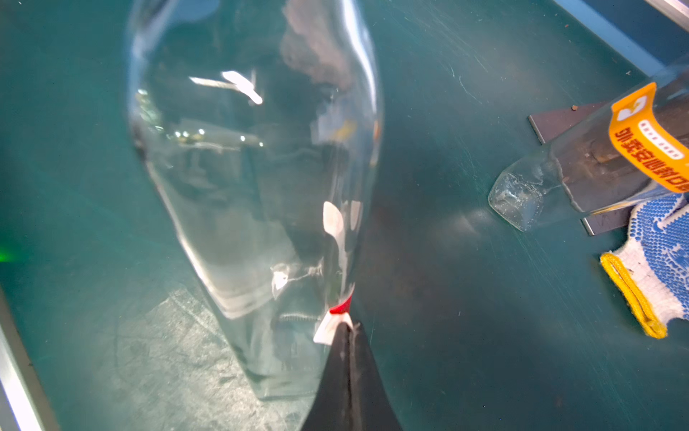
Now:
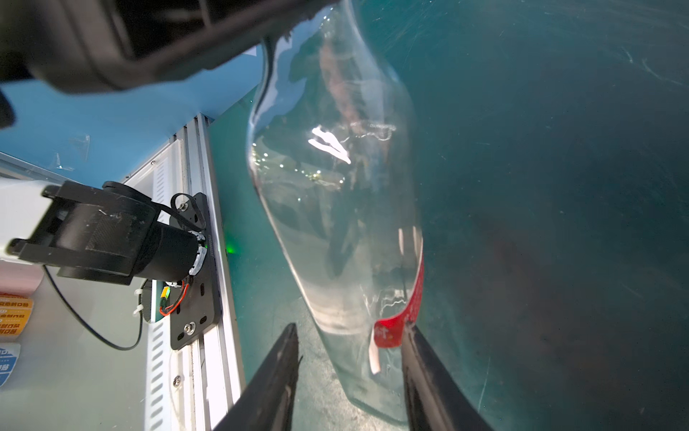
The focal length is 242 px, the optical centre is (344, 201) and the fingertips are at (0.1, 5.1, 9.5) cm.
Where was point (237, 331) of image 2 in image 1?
[34, 380]
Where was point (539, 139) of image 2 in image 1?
[403, 125]
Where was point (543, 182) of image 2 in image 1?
[406, 161]
